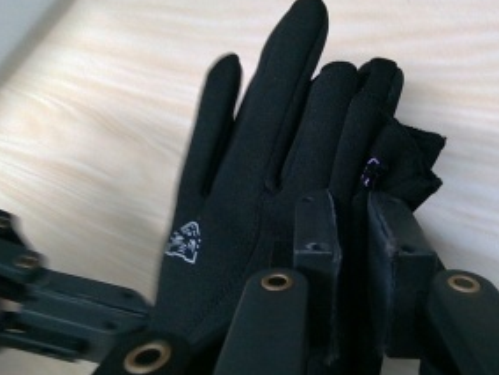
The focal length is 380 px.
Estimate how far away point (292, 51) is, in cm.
14.5
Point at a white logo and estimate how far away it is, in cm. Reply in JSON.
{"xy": [183, 247], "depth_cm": 12.5}
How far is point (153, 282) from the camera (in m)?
0.196
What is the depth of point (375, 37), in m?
0.214
